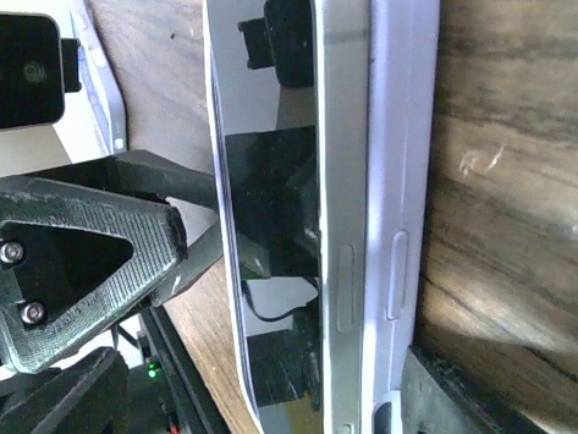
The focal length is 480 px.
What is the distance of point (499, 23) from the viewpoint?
6.6 cm

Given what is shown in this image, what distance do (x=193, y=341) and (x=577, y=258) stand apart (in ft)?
0.90

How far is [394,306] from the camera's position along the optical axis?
89mm

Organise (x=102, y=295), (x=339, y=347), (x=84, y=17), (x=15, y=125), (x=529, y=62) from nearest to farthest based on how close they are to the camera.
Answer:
1. (x=529, y=62)
2. (x=339, y=347)
3. (x=102, y=295)
4. (x=15, y=125)
5. (x=84, y=17)

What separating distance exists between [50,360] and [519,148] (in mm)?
144

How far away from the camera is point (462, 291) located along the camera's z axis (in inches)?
3.33

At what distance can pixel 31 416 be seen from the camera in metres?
0.06

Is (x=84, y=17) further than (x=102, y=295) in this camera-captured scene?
Yes

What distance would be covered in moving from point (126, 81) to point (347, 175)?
26.6 cm

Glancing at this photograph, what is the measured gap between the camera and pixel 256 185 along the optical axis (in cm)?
10.4

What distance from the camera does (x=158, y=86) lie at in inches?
9.23

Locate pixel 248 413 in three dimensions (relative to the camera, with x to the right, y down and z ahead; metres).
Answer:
(-0.020, 0.095, 0.230)

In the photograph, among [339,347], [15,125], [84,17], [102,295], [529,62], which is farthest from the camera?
[84,17]

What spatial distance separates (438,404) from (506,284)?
2.3cm

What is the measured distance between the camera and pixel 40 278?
0.15m

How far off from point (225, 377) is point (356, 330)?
0.593 feet

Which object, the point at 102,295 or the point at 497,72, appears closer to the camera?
the point at 497,72

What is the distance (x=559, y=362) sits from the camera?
71 mm

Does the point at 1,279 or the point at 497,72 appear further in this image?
the point at 1,279

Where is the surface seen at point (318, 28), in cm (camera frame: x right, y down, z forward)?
(0.4, -2.8, 7.1)

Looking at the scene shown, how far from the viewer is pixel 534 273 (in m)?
0.07

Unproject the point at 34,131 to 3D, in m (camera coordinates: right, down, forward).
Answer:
(-0.106, -0.036, 0.191)
